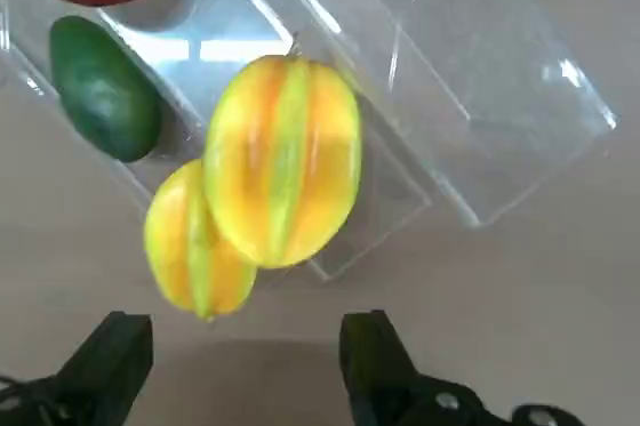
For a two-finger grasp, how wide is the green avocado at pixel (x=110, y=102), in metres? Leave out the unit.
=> 0.050
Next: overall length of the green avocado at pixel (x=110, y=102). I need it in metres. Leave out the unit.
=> 0.093
